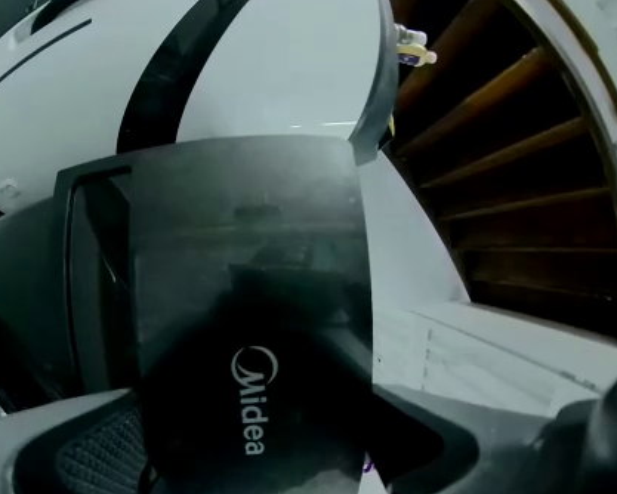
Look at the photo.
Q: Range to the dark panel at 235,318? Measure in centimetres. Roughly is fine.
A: About 8 cm
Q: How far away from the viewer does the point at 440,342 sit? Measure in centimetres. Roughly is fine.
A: About 229 cm
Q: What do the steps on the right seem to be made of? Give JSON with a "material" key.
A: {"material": "wood"}
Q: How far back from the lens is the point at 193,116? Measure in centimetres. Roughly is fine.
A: About 26 cm
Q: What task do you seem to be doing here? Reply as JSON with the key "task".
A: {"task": "possibly handling or moving a dark, glossy panel or door"}
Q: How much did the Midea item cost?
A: I can't tell its price from the photo.
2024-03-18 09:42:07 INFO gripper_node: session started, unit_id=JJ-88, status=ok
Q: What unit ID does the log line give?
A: It gives JJ-88.
